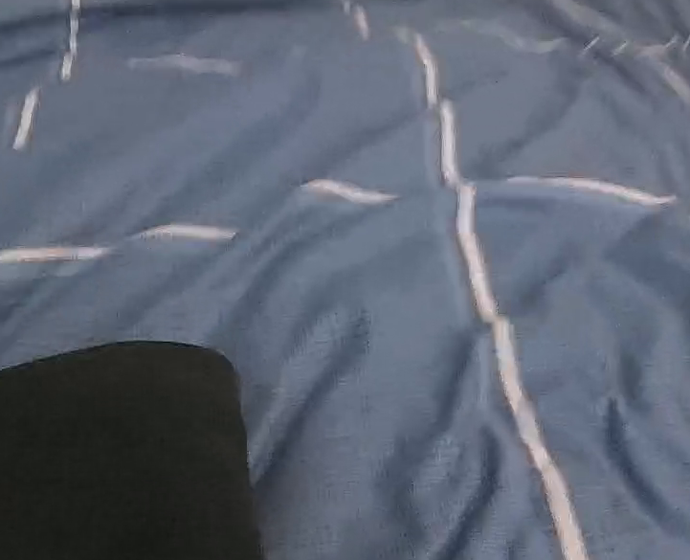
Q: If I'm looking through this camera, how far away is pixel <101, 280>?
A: 28.9 cm
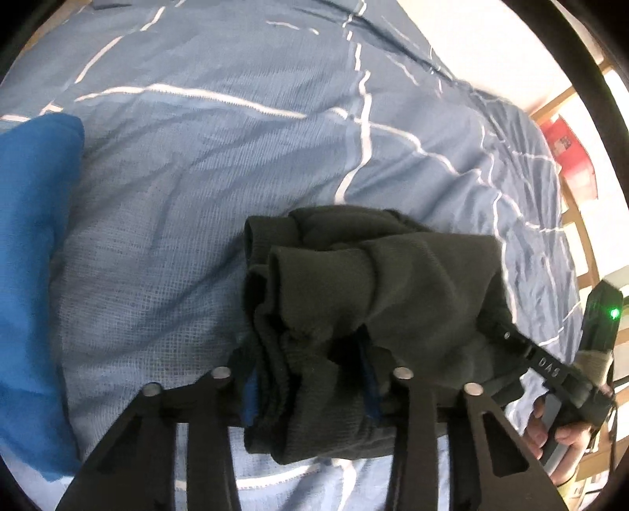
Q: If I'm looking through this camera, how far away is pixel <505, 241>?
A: 32.2 cm
